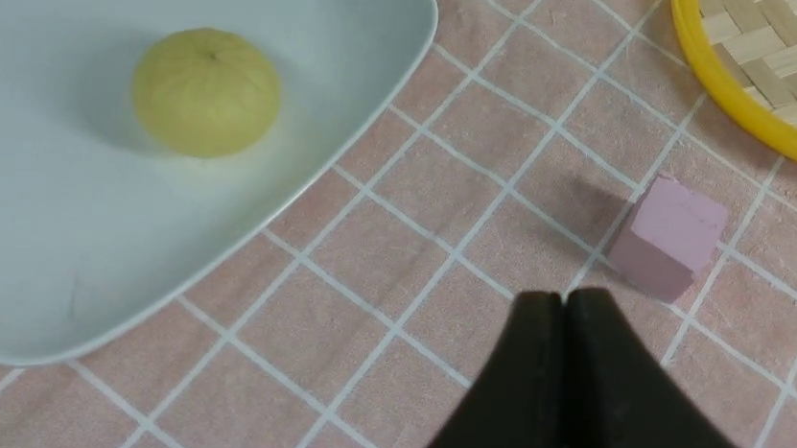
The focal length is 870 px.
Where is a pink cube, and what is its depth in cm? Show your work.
Location: (670, 233)
Edge pixels: (641, 289), (695, 191)
Size in pixels = √((695 - 641)² + (289 - 191)²) = 112 px
True size ≈ 4.8 cm
Distance from the camera = focal length · true size / size in pixels = 870 · 4.8 / 112 = 37.3 cm
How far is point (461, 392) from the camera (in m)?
0.343
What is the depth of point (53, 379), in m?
0.319
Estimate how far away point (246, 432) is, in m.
0.322
